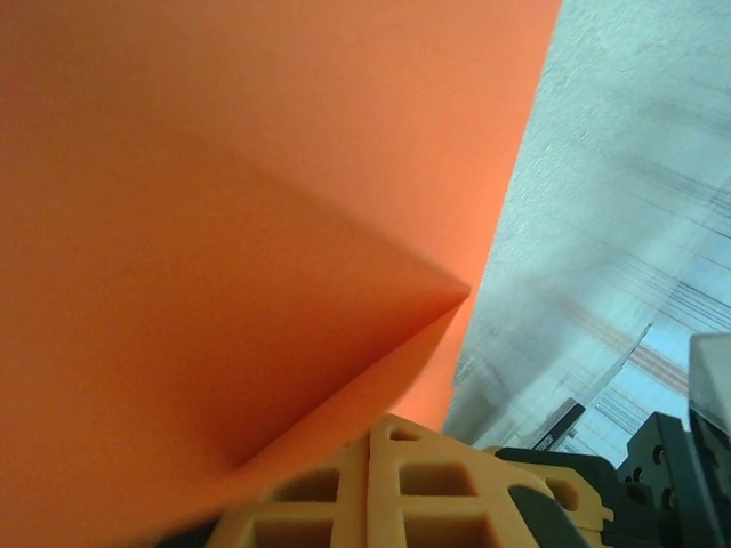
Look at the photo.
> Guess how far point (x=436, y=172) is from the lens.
2.4 inches.
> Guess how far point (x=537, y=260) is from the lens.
4.5 inches.
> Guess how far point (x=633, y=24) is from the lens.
3.1 inches.
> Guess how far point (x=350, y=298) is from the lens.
2.5 inches.
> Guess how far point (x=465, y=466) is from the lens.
2.7 inches.
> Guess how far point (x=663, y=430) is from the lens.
6.2 inches.
